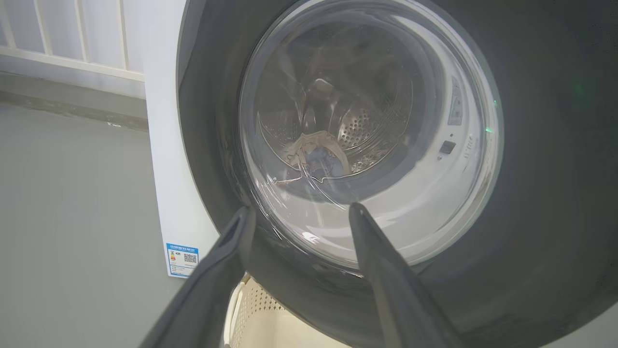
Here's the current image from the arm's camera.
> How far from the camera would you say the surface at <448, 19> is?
28.2 centimeters
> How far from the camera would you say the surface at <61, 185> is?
70.7 centimeters
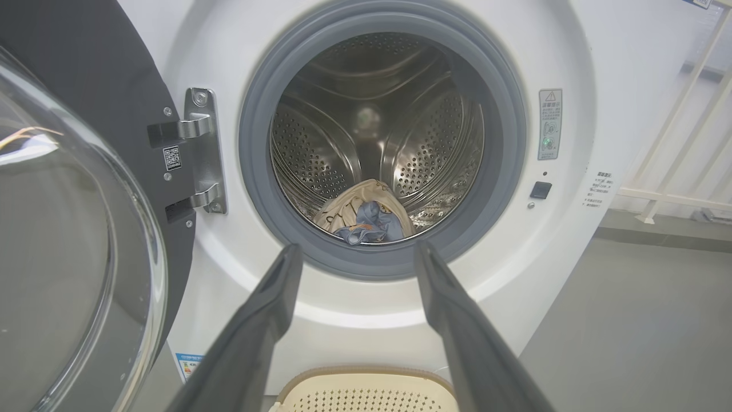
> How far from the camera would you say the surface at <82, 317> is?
18.9 centimeters
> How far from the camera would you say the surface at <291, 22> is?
24.4 centimeters
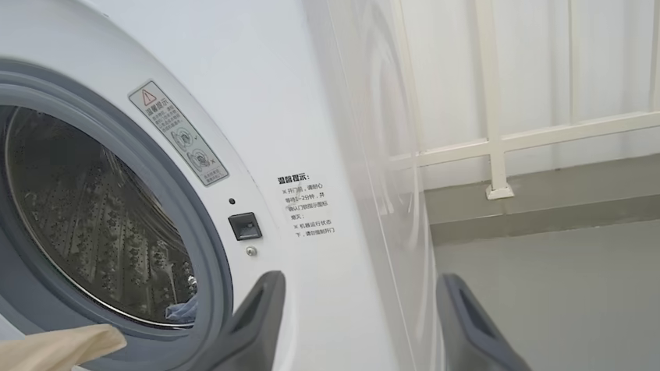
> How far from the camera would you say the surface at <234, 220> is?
29.4 centimeters
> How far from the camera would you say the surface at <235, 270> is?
31.6 centimeters
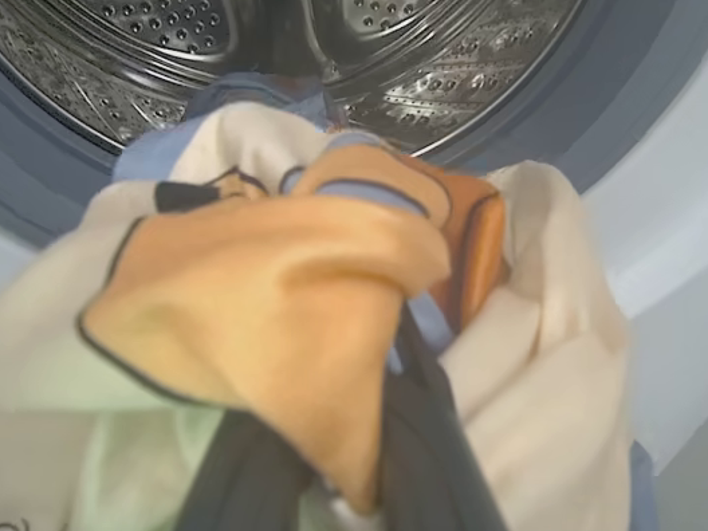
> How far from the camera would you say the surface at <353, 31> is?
56.8 centimeters
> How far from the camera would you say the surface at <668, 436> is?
43.8 centimeters
